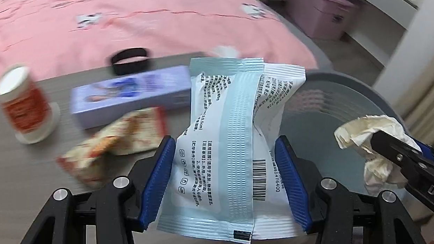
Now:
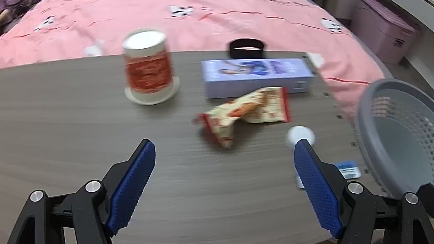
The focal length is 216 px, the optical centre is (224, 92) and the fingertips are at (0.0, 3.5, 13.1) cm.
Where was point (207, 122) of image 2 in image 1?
[64, 166]
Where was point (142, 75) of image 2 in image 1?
[15, 118]
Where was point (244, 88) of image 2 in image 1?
[113, 114]
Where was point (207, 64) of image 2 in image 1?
[76, 92]
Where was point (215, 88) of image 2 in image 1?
[83, 119]
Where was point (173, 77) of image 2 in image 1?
[53, 110]
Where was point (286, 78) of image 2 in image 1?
[161, 95]
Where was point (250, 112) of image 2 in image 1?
[113, 145]
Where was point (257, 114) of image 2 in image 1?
[126, 144]
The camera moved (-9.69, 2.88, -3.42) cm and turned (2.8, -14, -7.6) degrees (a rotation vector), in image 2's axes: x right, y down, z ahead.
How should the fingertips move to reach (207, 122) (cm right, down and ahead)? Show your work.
Match in image 1: (64, 166)
Lens distortion: too large to triangulate
Depth ≈ 21.6 cm
Right of the camera = (x − centre x) × depth / focal length = (207 − 224) × 21.6 / 216 = -1.7 cm
Down from the camera = (y − centre y) × depth / focal length = (122 − 92) × 21.6 / 216 = 3.0 cm
From the fingertips = (right, down, depth) − fingertips = (-1.7, 3.0, 21.6) − (0.0, 3.5, 13.1) = (-1.7, -0.5, 8.5) cm
If I closed now, would that point be between the fingertips? no
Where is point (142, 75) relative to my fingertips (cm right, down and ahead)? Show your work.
Match in image 1: (15, 118)
Lens distortion: too large to triangulate
Depth ≈ 24.2 cm
Right of the camera ≈ -9.7 cm
Down from the camera ≈ -1.9 cm
From the fingertips = (right, down, depth) − fingertips = (-9.7, -1.9, 24.2) − (0.0, 3.5, 13.1) = (-9.7, -5.4, 11.1) cm
If I closed now, would that point be between the fingertips? no
